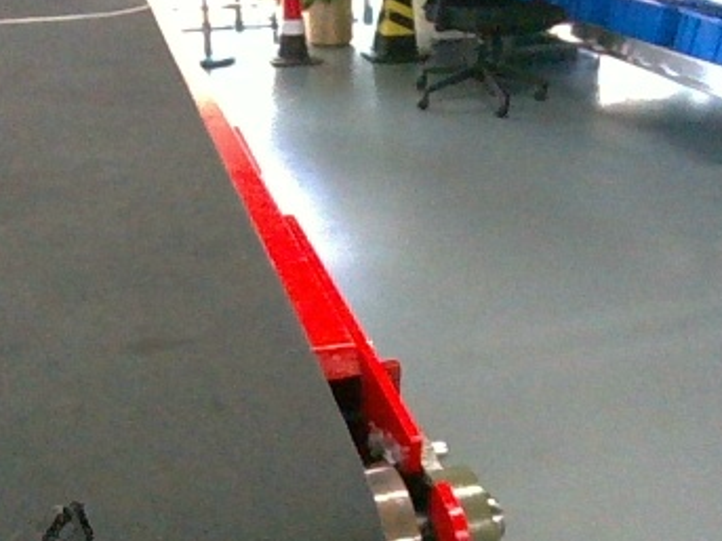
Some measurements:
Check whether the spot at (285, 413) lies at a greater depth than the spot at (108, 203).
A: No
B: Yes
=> A
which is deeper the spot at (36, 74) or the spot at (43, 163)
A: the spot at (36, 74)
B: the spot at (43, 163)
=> A
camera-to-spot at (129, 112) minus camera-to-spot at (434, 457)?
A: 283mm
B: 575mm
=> B
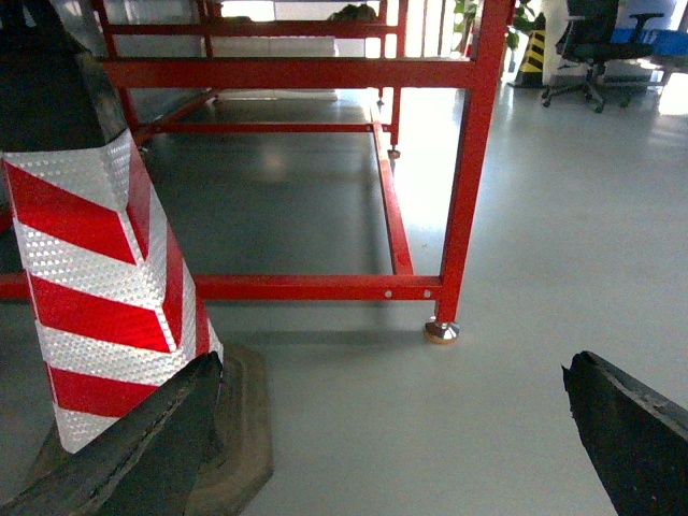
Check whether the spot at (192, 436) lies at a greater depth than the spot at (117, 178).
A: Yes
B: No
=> B
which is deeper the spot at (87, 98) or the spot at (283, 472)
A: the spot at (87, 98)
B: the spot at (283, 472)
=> B
